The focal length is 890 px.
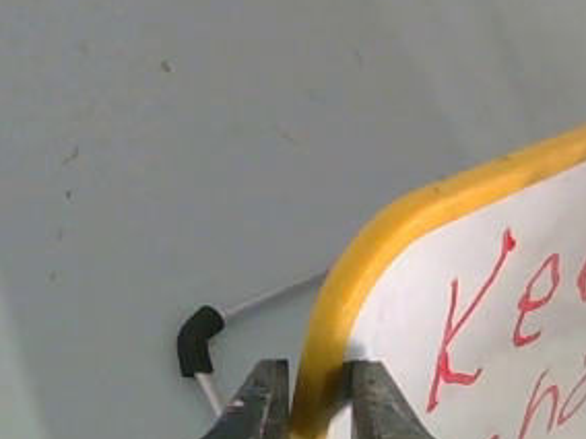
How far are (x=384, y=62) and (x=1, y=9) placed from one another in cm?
18.2

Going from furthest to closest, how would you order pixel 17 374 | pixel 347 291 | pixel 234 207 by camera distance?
pixel 234 207
pixel 17 374
pixel 347 291

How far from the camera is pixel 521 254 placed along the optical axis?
179 millimetres

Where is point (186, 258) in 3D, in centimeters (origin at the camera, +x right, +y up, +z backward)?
(-3.9, -1.5, -32.7)

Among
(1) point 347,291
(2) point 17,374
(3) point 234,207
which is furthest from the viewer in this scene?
(3) point 234,207

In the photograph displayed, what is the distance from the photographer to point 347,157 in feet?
1.283

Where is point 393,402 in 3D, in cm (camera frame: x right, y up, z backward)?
(1.4, -2.5, -11.9)

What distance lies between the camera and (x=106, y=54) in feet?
1.109

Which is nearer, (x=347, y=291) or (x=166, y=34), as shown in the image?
(x=347, y=291)

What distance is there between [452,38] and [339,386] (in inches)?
13.74

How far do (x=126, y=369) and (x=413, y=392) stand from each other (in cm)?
14.8

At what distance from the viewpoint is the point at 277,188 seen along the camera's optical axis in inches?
14.26

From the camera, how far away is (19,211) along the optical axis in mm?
296

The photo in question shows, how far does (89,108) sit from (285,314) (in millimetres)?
105

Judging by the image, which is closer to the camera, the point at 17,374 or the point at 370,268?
the point at 370,268

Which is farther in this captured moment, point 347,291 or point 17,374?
point 17,374

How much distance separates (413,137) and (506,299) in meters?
0.243

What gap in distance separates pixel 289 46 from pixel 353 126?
4.5 cm

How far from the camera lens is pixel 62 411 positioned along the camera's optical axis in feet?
0.918

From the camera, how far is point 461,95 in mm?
453

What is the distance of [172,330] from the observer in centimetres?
31.3

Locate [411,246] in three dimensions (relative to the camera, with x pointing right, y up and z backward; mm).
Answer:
(20, -5, -146)

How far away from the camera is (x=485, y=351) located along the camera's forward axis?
0.191 m
